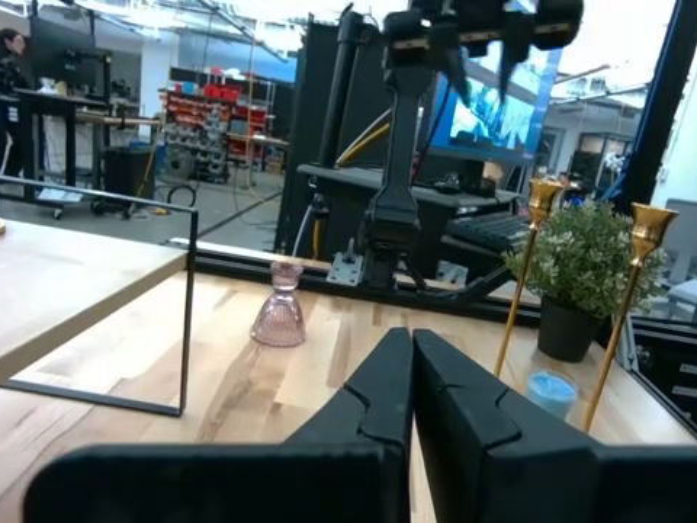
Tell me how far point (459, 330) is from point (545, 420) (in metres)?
0.67

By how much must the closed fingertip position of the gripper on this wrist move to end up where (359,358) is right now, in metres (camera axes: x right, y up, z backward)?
(-0.001, -0.099, -0.470)

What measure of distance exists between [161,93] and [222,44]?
69.5 centimetres

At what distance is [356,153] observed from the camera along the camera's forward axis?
1245 millimetres

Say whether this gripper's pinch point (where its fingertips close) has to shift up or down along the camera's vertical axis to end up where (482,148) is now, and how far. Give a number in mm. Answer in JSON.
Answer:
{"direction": "up", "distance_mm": 328}

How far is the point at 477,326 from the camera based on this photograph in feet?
2.42

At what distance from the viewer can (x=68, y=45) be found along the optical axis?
11.959ft

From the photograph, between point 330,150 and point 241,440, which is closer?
point 241,440

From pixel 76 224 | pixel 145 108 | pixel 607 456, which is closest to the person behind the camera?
pixel 607 456

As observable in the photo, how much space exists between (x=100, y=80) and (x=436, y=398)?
4.48 meters

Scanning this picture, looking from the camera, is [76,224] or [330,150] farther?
[76,224]

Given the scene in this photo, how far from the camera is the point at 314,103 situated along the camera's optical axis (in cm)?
276.1

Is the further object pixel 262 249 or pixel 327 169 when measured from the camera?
pixel 262 249

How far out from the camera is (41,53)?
3531 mm

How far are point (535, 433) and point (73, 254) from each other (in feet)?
1.13

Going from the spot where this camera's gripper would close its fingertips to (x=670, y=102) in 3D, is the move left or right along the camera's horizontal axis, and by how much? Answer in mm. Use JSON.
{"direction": "right", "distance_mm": 415}

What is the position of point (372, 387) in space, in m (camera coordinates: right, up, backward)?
(0.004, -0.020, -0.075)

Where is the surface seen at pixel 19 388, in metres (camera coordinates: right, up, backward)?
(-0.290, -0.112, -0.423)

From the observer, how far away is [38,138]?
3631mm

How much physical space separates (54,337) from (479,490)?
0.24 m

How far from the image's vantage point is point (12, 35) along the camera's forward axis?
139.08 inches

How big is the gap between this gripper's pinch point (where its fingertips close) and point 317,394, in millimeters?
400

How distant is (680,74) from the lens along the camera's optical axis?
0.59 meters

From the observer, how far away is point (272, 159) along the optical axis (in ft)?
14.98

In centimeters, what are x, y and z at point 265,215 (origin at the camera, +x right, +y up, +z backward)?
(-63.1, 34.7, -361.5)

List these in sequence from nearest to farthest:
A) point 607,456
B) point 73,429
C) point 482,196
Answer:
point 607,456, point 73,429, point 482,196

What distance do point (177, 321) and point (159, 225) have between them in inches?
105.30
